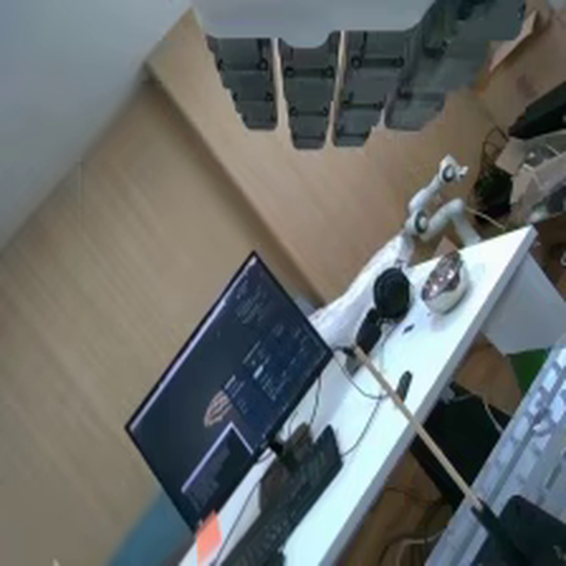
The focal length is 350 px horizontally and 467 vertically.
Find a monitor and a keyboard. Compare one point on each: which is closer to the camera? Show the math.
Monitor: at (228, 392), depth ≈ 97.8 cm
Keyboard: at (261, 544), depth ≈ 77.9 cm
Depths: 77.9 < 97.8
Closer to the camera: keyboard
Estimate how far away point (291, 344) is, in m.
0.978
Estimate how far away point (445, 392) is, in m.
1.063
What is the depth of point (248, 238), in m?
2.689
